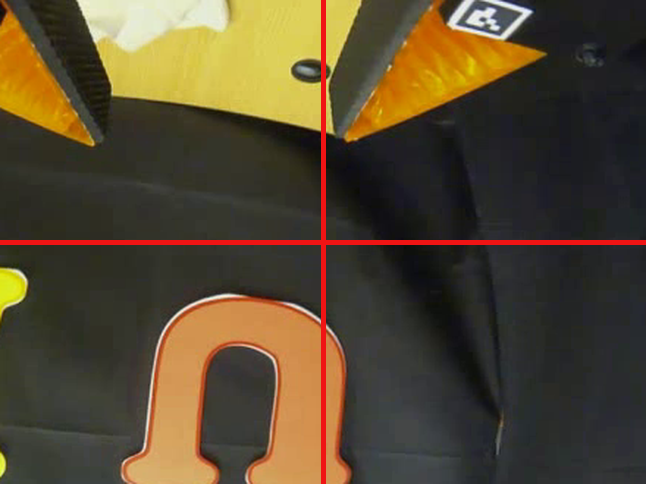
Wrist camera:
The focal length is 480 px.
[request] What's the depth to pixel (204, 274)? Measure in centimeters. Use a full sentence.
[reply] Pixel (204, 274) lies at roughly 60.1 cm from the camera.
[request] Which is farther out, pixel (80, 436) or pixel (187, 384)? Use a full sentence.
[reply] Comparing pixel (187, 384) and pixel (80, 436), the more distant object is pixel (187, 384).
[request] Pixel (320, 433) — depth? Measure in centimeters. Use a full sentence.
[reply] Relative to the camera, pixel (320, 433) sits at a depth of 60.4 cm.
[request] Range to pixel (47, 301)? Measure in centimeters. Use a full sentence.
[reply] Measured from the camera, pixel (47, 301) is 49.2 cm away.
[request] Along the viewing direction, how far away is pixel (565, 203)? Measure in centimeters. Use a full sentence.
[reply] By my estimate, pixel (565, 203) is 79.4 cm from the camera.
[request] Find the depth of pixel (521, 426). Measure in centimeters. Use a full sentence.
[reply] Seen from the camera, pixel (521, 426) lies at a depth of 71.4 cm.
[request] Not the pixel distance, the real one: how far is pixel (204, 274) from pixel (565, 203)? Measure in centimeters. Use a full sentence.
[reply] The distance from pixel (204, 274) to pixel (565, 203) is 65.7 cm.
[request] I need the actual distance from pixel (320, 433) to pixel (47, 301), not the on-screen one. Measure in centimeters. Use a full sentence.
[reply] Between pixel (320, 433) and pixel (47, 301), the distance is 42.0 cm.
